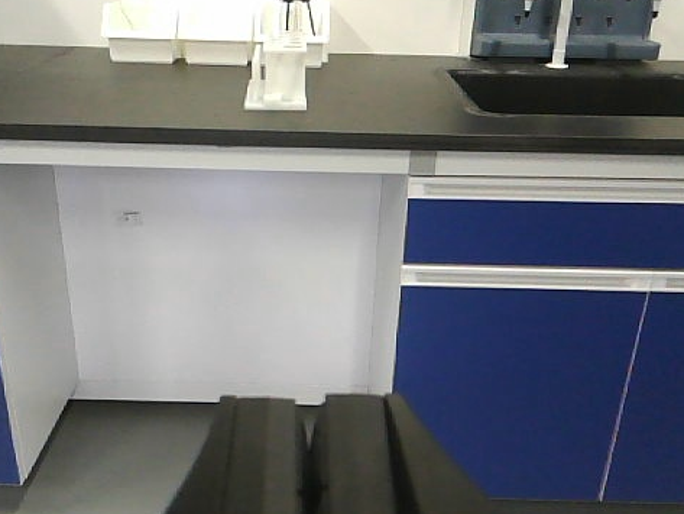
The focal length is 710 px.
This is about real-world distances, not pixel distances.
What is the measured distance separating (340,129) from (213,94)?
1.014ft

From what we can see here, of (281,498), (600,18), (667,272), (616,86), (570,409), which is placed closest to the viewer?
(281,498)

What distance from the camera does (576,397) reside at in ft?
3.995

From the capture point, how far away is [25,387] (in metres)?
1.287

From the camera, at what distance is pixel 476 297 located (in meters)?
1.142

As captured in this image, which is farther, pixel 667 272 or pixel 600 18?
pixel 600 18

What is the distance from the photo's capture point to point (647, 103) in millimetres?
1528

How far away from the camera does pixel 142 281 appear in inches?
59.06

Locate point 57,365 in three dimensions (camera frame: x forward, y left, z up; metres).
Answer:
(1.448, 0.585, -0.223)

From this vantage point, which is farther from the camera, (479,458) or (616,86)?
(616,86)

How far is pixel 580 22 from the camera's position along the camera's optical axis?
1645mm

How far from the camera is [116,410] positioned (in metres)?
1.612

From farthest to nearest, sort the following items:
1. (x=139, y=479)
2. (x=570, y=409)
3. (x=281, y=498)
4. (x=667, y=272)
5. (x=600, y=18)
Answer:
1. (x=600, y=18)
2. (x=139, y=479)
3. (x=570, y=409)
4. (x=667, y=272)
5. (x=281, y=498)

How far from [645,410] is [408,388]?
397mm

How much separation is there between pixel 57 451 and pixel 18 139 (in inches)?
29.70

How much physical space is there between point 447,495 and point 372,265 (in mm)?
1414

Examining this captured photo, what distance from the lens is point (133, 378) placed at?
1594 millimetres

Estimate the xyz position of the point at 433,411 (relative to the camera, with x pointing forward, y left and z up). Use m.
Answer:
(1.224, -0.154, -0.263)

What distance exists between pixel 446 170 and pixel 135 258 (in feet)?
2.406

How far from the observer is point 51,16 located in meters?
1.640

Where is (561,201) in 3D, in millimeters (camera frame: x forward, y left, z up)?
(1086, -326, 82)

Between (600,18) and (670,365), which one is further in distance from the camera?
(600,18)

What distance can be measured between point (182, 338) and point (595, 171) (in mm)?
921
